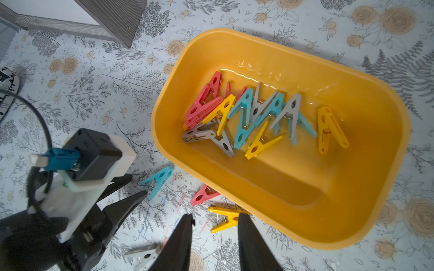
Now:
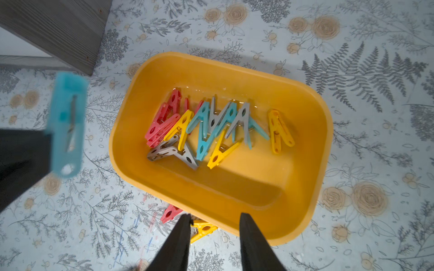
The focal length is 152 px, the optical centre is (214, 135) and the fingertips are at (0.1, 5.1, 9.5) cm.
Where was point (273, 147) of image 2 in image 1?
[320, 147]
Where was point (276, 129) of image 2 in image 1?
[327, 128]
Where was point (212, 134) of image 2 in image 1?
[254, 123]
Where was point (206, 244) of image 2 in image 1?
[234, 234]
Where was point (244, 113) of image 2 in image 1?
[293, 105]
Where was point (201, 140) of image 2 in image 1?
[241, 128]
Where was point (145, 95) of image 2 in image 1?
[189, 73]
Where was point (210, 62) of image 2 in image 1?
[264, 42]
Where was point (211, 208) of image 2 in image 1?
[247, 197]
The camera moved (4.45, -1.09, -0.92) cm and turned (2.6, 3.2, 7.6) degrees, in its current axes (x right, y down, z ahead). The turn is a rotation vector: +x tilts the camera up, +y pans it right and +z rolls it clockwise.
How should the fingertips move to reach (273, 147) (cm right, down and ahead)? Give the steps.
Same point in image 1: (320, 147)
Lens distortion: small
With the camera's turn undone = (320, 147) rotated by (-2.6, -3.2, -7.6) degrees = (309, 140)
Shift in x = 309 − 273 = 36 px
Pixels from centre = 309 − 214 = 95 px
Depth = (focal length × move right − pixels from centre × move ahead) / shift = (152 × 4.45 − 95 × (-0.92)) / 36 = (676.4 − (-87.4)) / 36 = 763.8 / 36 = 21.2 cm
Right of the camera = (x − centre x) × depth / focal length = (273 − 214) × 21.2 / 152 = 8.2 cm
Down from the camera = (y − centre y) × depth / focal length = (147 − 135) × 21.2 / 152 = 1.7 cm
Offset = (right, down, depth) − fingertips = (8.2, 1.7, 21.2) − (0.1, 5.1, 9.5) = (8.1, -3.4, 11.7) cm
Between the fingers? no
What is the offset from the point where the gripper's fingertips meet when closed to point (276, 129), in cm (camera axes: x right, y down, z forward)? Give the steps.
Same point in image 1: (327, 128)
Lens distortion: small
With the camera's turn undone = (327, 128) rotated by (-2.6, -3.2, -7.6) degrees = (313, 121)
Shift in x = 313 − 276 = 37 px
Pixels from centre = 313 − 214 = 99 px
Depth = (focal length × move right − pixels from centre × move ahead) / shift = (152 × 4.45 − 99 × (-0.92)) / 37 = (676.4 − (-91.08)) / 37 = 767.48 / 37 = 20.7 cm
Right of the camera = (x − centre x) × depth / focal length = (276 − 214) × 20.7 / 152 = 8.4 cm
Down from the camera = (y − centre y) × depth / focal length = (129 − 135) × 20.7 / 152 = -0.8 cm
Offset = (right, down, depth) − fingertips = (8.4, -0.8, 20.7) − (0.1, 5.1, 9.5) = (8.3, -5.9, 11.2) cm
Between the fingers? no
